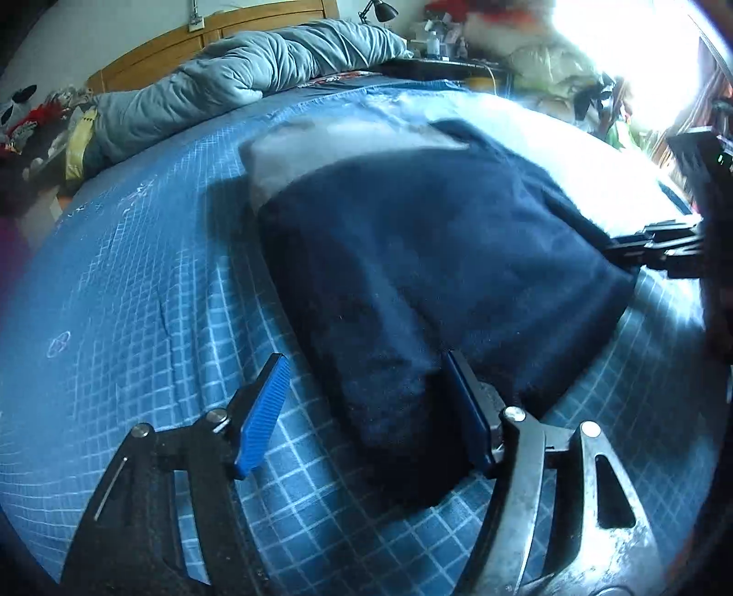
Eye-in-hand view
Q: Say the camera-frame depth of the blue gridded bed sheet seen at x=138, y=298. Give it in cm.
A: 17.3 centimeters, roughly.
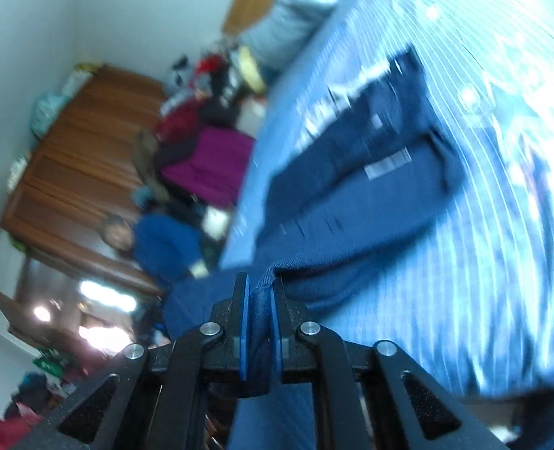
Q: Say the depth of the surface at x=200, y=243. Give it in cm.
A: 129.6 centimeters, roughly.
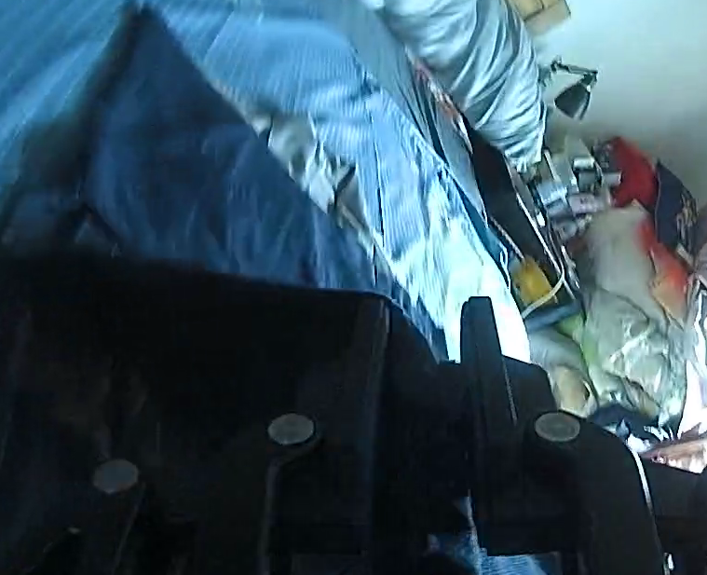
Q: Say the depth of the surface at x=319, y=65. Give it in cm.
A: 77.6 centimeters, roughly.
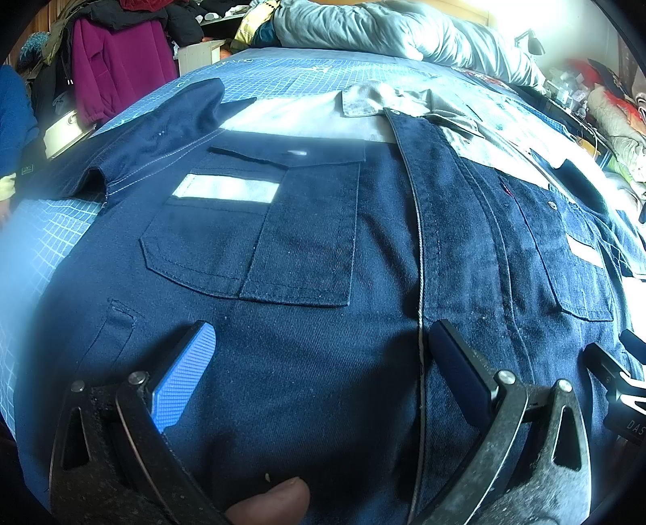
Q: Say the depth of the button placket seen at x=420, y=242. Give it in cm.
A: 13.0 centimeters, roughly.
